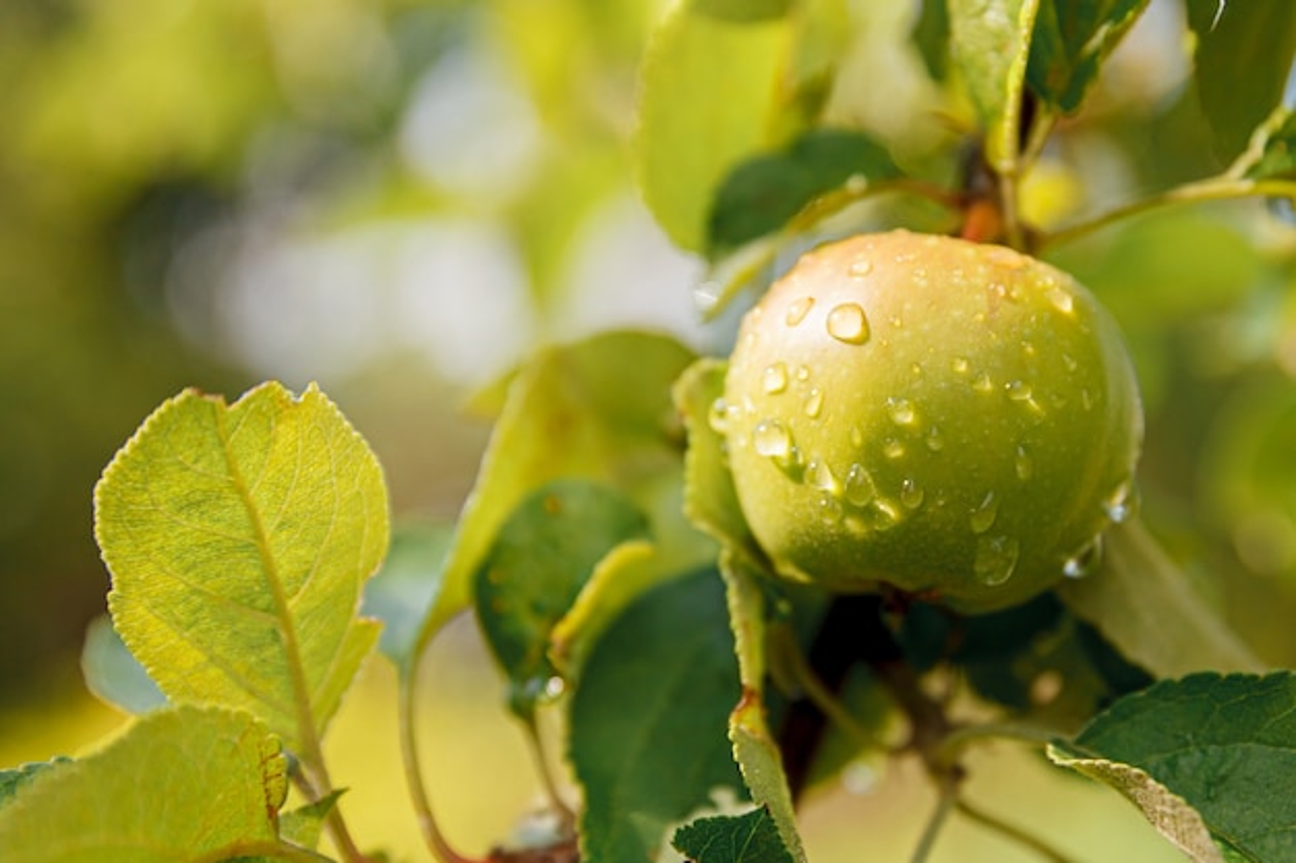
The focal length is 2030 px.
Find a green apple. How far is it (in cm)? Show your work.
Position in the image: (932, 419)
Endpoints: (725, 390), (1139, 448)
Apparent span = sqrt((1139 - 725)**2 + (448 - 390)**2) = 418 px
True span ~ 6.7 cm
Depth = focal length * true span / apparent span = 2030 * 6.7 / 418 = 32.5 cm
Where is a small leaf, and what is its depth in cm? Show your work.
Position in the image: (245, 553)
Endpoints: (220, 400), (290, 748)
Apparent span = sqrt((290 - 220)**2 + (748 - 400)**2) = 355 px
True span ~ 5.6 cm
Depth = focal length * true span / apparent span = 2030 * 5.6 / 355 = 32.0 cm
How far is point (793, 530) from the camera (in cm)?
33.2
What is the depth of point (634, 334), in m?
0.429
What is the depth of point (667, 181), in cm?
41.1
